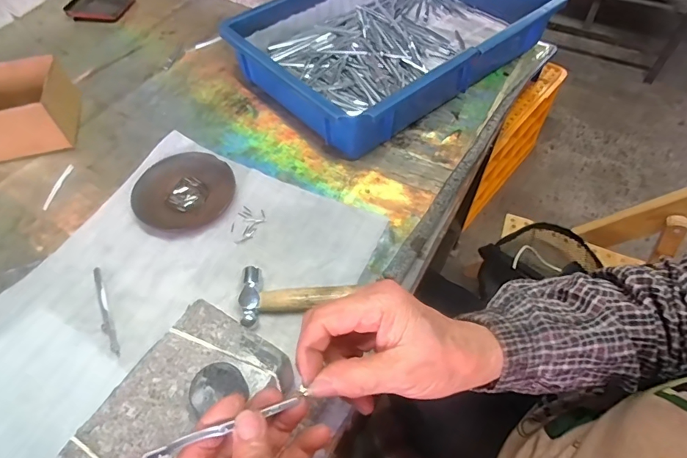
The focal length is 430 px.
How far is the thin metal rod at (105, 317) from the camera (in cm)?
42.2
